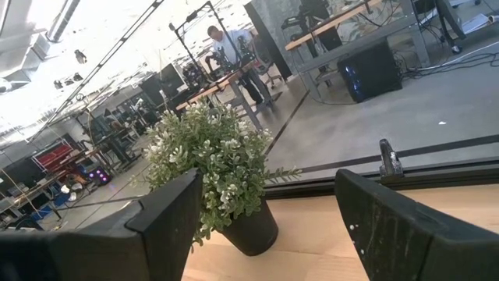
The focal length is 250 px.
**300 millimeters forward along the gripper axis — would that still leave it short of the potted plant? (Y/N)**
N

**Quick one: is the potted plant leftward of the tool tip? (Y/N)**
Y

